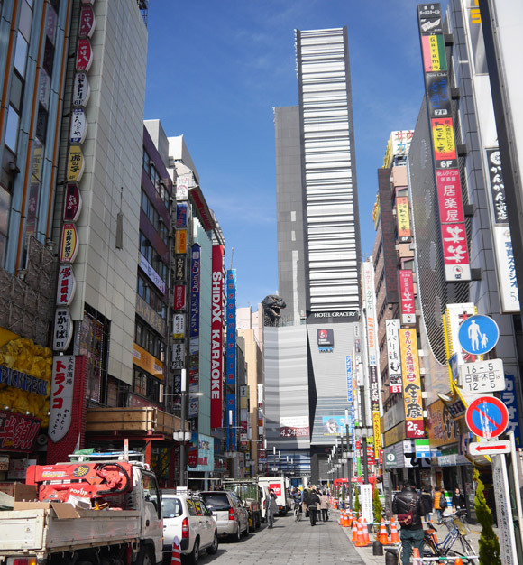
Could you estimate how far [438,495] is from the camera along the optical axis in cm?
3547

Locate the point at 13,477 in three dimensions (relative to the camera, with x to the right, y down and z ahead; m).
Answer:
(-10.02, 7.87, 25.64)

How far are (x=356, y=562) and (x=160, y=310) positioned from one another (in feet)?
110

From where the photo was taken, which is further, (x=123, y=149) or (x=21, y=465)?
(x=123, y=149)

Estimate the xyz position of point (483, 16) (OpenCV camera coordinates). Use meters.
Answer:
(4.54, -5.42, 12.98)

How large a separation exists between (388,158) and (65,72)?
39.5 meters

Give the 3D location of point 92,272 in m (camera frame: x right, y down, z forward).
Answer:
(-8.11, -0.50, 30.50)

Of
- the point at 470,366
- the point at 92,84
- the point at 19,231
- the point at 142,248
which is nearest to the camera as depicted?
the point at 470,366

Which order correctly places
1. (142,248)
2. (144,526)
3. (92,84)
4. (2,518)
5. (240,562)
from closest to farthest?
(2,518)
(144,526)
(240,562)
(92,84)
(142,248)

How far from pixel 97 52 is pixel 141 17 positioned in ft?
38.4

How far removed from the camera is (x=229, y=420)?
75.9 m

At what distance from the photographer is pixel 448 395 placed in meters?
37.0

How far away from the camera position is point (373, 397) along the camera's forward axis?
7306 cm

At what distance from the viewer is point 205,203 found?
67.1 m

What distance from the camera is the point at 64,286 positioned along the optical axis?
28594mm

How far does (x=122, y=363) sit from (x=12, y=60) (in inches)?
650

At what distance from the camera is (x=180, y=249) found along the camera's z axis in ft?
171

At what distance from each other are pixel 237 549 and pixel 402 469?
49367mm

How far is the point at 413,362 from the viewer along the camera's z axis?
1879 inches

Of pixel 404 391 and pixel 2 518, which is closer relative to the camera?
pixel 2 518

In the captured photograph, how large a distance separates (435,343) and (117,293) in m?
21.0

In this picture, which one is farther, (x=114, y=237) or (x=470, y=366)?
(x=114, y=237)

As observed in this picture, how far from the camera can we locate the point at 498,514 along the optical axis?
8812mm
